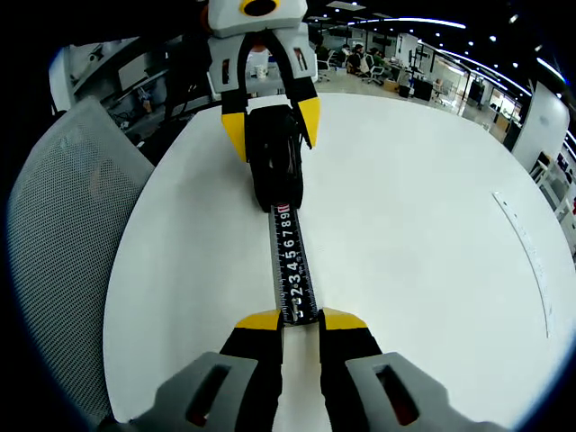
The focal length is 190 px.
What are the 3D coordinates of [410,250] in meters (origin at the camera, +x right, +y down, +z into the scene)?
(0.108, 0.027, 0.153)

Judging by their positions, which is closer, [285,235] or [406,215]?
[285,235]

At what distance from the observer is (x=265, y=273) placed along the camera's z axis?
0.487 ft

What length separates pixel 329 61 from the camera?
357.3cm

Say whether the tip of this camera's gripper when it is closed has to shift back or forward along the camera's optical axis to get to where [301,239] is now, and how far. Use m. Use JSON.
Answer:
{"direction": "forward", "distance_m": 0.029}

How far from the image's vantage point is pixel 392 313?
0.398 feet

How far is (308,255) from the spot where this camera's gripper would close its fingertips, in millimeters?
47

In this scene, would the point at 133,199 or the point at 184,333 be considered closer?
the point at 184,333

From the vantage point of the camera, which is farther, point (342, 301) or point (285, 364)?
point (342, 301)

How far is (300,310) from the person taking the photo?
114mm

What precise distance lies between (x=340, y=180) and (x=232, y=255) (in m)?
0.142

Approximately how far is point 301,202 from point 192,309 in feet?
0.451

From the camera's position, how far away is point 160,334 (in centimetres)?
11.1

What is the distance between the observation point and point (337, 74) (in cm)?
384.5

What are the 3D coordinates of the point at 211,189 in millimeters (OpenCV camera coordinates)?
(-101, -39, 212)

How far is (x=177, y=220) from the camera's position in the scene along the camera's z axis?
0.185 m

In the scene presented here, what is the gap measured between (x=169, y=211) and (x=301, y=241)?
0.163 meters

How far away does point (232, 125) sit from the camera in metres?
0.150

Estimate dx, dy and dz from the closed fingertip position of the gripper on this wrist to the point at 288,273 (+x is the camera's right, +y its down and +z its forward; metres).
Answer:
(-0.009, -0.024, 0.010)

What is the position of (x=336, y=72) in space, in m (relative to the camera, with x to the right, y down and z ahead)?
(1.081, -3.892, 3.776)

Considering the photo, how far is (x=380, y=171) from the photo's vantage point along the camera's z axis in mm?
224

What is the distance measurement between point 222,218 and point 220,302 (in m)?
0.086

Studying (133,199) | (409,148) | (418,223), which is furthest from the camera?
(409,148)

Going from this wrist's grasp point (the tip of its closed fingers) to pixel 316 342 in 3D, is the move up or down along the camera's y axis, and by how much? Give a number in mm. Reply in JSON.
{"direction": "down", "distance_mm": 23}

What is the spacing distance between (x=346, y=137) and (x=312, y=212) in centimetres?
17.2

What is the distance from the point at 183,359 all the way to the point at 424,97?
5008mm

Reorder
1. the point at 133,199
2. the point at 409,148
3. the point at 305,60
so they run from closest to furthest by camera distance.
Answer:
the point at 305,60 → the point at 133,199 → the point at 409,148
